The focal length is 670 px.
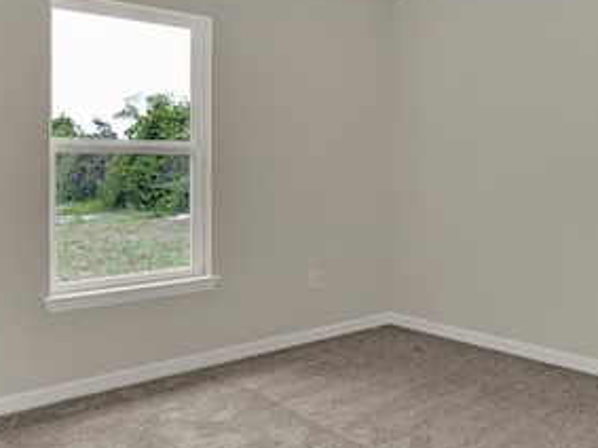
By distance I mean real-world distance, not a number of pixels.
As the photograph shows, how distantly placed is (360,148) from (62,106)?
78.8 inches

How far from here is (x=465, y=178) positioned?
13.9 ft

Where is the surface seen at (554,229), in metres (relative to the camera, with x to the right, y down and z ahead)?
(1.48, 0.03, 3.78)

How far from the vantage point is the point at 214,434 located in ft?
9.62

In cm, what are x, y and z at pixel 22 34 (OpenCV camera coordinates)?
(-128, -89, 313)

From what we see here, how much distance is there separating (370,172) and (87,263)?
2.02m

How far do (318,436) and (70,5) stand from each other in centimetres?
236

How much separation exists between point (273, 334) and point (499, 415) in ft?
5.10

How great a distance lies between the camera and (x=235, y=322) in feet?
13.1

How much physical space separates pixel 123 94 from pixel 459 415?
232 centimetres

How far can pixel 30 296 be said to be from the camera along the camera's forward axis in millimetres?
3261

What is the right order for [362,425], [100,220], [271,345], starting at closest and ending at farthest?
1. [362,425]
2. [100,220]
3. [271,345]

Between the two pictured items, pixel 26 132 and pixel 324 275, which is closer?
pixel 26 132

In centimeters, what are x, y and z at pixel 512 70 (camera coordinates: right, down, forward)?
(130, -94, 392)

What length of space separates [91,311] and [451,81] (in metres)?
2.58

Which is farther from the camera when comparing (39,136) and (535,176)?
(535,176)

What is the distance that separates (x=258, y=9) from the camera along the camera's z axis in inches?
155

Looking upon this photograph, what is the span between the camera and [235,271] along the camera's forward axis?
3987 mm

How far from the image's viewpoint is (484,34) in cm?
404

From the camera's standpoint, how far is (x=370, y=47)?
15.0 feet

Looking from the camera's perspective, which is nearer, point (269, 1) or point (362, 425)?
point (362, 425)

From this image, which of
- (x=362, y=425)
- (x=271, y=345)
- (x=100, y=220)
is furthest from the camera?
(x=271, y=345)

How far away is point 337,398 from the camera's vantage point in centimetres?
333
